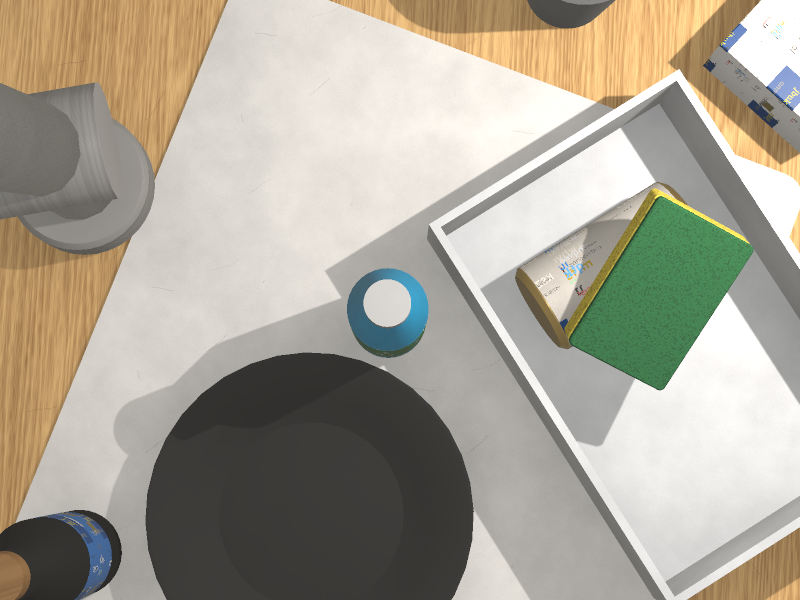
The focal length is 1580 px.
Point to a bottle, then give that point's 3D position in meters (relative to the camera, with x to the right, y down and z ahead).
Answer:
(387, 312), at (-0.008, 0.008, 0.993)

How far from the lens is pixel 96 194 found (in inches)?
38.87

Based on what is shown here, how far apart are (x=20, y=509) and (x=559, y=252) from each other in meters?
0.420

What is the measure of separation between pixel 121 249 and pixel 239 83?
0.482 feet

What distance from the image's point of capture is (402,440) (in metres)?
1.112

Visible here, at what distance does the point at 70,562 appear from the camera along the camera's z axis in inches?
37.96

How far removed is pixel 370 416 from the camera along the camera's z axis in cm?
111.4

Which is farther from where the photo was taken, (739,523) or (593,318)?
(739,523)

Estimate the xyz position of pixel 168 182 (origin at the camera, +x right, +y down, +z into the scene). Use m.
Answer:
(-0.167, -0.085, 1.139)

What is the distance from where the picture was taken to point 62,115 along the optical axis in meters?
0.945

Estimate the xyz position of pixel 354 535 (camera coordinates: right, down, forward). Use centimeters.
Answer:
(-3.2, 16.5, 111.2)

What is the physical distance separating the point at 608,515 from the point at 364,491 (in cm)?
17.2

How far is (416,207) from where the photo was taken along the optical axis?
113.8 cm

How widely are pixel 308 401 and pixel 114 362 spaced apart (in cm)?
14.2

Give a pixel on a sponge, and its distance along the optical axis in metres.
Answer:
[657,289], 1.035 metres

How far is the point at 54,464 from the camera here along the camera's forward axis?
1.120 metres

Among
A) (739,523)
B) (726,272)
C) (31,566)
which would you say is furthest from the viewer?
(739,523)

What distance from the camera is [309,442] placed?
1.118 m

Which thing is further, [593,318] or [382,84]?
[382,84]
